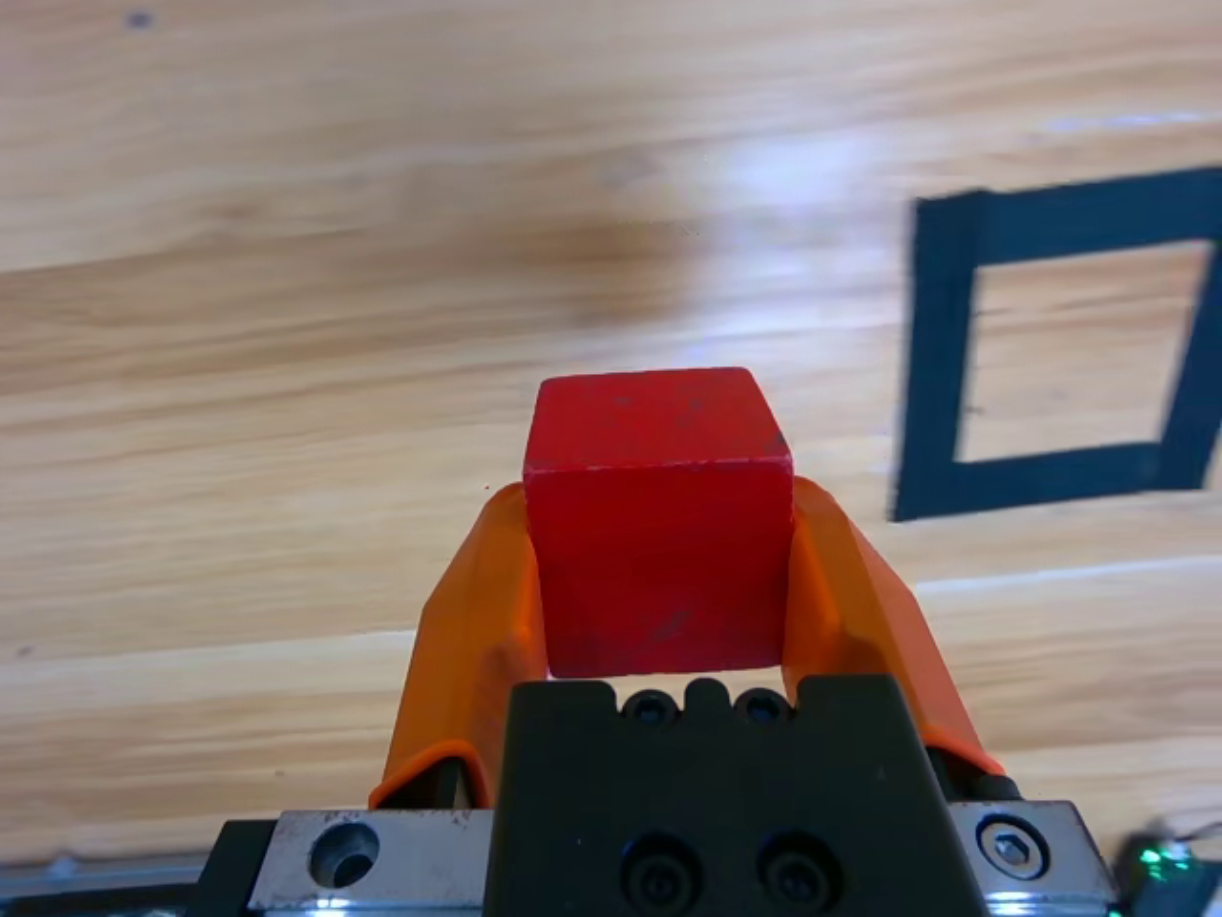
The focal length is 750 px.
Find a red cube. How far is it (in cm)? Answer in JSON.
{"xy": [659, 472], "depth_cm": 10.8}
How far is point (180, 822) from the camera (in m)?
0.323
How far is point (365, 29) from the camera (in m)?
0.181
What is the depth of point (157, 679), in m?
0.283
